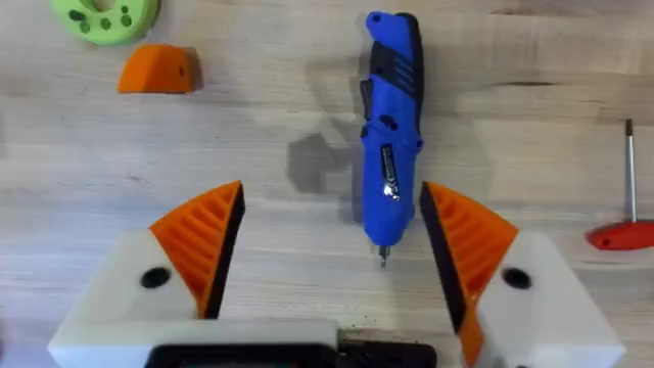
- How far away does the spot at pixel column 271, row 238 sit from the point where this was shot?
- Depth: 385 millimetres.
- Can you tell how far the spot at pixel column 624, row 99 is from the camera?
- 341 millimetres from the camera.
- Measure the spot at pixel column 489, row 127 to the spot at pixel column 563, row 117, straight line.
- Straight line: 67 millimetres.
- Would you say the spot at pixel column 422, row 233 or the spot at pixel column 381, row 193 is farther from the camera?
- The spot at pixel column 422, row 233 sits farther back.
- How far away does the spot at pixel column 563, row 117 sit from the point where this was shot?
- Depth: 347 millimetres.
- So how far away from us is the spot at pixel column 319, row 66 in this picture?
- Close to 344 millimetres.
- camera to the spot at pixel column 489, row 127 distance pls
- Approximately 352 millimetres.
